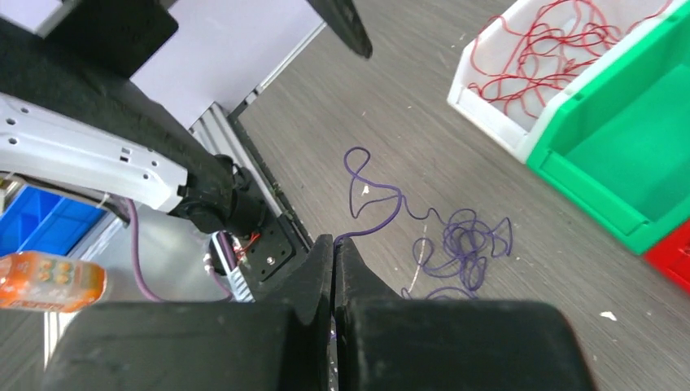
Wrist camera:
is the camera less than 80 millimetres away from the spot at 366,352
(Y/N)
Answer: Y
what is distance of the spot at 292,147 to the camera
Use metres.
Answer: Around 0.565 metres.
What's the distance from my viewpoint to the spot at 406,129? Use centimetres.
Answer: I'd say 46.7 centimetres.
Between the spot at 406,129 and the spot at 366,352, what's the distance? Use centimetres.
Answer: Looks like 45.5 centimetres.
